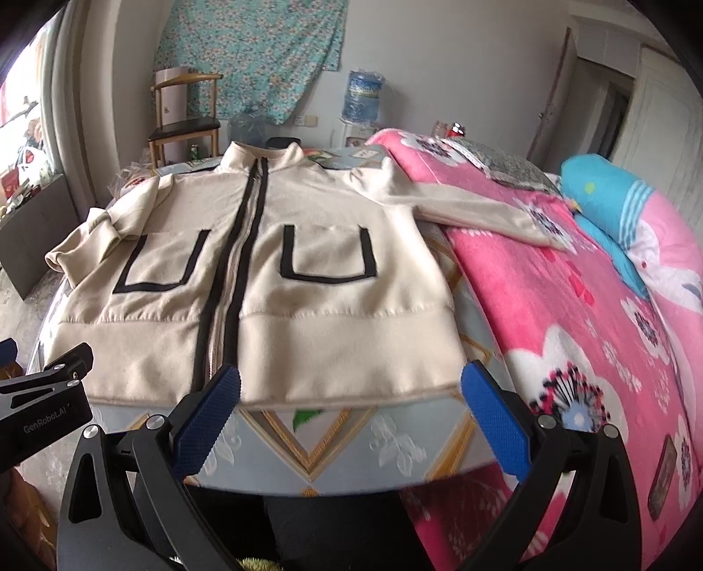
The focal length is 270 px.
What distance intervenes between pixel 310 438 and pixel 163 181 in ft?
1.779

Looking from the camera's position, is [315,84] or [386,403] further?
[315,84]

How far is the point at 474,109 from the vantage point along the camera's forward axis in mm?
1747

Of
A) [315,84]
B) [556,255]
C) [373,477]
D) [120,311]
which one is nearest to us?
[373,477]

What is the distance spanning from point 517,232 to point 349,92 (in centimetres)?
168.1

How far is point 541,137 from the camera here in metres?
1.681

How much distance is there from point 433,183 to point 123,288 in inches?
23.42

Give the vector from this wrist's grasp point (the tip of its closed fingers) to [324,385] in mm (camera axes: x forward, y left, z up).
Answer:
(92, 22, -45)

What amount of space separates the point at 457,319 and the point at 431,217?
19.7 cm

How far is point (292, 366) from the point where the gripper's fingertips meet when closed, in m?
0.114

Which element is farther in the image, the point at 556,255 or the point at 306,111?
the point at 306,111

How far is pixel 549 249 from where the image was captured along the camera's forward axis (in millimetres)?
466

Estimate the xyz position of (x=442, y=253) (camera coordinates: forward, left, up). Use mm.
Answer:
(366, -135, 54)

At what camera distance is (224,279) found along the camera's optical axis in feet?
0.958

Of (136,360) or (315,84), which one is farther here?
(315,84)

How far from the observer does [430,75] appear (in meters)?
1.533

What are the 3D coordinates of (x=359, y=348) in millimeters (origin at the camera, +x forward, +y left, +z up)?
(251, -10, -55)

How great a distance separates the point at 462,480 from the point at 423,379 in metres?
0.108

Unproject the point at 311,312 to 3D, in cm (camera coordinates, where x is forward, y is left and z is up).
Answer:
(27.5, 3.7, -2.2)

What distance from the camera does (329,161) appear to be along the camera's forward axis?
0.627m

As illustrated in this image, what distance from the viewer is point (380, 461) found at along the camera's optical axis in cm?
19.0

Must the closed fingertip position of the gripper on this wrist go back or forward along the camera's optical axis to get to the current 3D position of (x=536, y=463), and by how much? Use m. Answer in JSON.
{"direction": "back", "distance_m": 0.084}

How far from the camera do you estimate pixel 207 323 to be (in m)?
0.236

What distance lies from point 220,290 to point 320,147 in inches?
78.05

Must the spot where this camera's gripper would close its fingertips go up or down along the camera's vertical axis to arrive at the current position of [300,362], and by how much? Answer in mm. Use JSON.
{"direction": "down", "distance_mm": 27}

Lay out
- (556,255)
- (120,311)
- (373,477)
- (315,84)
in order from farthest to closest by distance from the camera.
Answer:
(315,84) → (556,255) → (120,311) → (373,477)

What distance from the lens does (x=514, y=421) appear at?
6.5cm
